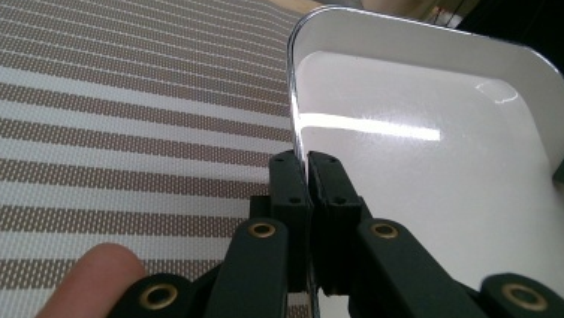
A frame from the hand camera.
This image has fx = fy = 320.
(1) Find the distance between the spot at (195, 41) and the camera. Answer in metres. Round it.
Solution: 0.24 metres
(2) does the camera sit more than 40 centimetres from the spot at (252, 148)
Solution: no
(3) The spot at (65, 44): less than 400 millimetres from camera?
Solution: yes
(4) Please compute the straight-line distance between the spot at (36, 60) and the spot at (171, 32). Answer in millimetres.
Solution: 90 millimetres
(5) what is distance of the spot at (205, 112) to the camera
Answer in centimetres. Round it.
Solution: 20 centimetres
